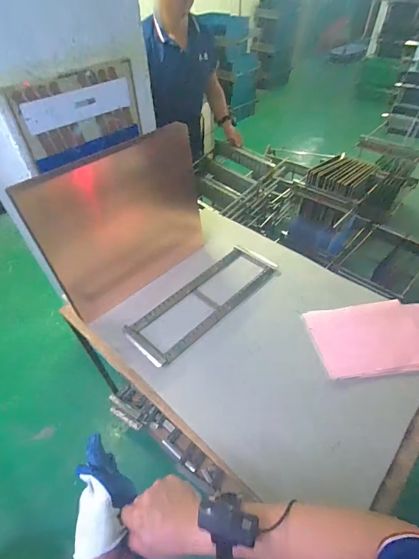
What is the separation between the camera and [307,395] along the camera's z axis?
2.529 feet

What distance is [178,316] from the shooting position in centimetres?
92.6

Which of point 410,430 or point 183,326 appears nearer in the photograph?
point 410,430

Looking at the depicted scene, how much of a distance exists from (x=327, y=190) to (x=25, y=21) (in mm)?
1529

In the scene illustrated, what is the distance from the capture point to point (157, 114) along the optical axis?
1517 millimetres

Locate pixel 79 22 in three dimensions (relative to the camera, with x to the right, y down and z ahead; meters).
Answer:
(-0.285, -0.555, 0.709)

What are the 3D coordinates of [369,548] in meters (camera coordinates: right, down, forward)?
(0.177, 0.297, 0.324)

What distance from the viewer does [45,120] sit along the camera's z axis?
0.74m

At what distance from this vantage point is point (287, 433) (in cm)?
74.7

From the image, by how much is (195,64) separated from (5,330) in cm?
170.2

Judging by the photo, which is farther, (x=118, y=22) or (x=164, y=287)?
(x=164, y=287)

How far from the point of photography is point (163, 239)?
1.09 meters

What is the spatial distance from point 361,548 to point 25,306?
1.93 metres

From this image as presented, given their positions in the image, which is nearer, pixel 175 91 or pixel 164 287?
pixel 164 287

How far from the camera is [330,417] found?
0.72 metres

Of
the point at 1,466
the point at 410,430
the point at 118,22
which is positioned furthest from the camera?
the point at 1,466

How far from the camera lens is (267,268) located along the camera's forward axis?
1.07 m

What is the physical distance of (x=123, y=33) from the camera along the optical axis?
78.7 cm

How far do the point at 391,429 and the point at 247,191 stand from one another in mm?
1220

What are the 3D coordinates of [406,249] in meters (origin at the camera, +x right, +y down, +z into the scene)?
(1.188, -0.171, 1.919)

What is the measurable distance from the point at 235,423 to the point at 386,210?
191.4cm

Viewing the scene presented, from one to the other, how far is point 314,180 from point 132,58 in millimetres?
1253

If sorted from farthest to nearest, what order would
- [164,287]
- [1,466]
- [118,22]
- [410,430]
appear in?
[1,466] → [164,287] → [118,22] → [410,430]
